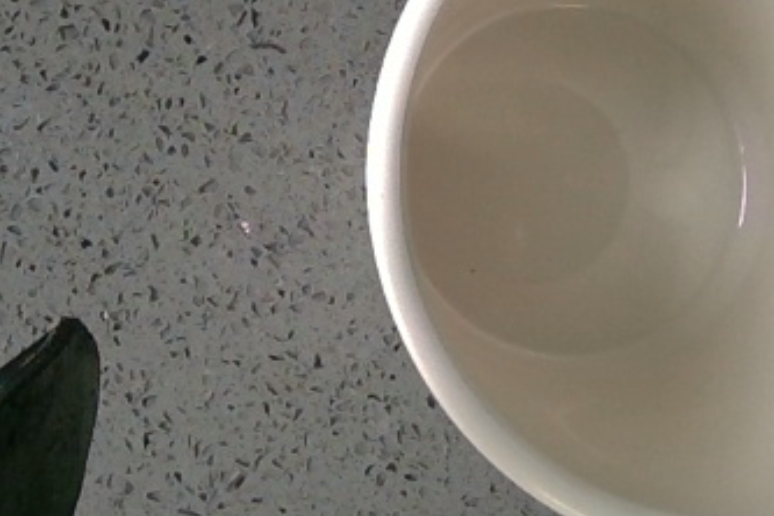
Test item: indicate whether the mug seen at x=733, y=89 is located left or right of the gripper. Right
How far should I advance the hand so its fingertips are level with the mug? Around 9.7 centimeters
